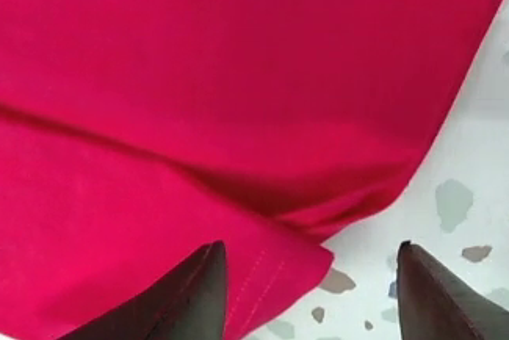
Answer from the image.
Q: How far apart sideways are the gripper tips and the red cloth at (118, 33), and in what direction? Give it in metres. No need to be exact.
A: left by 0.06 m
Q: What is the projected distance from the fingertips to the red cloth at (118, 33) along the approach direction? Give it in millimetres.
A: 64 mm
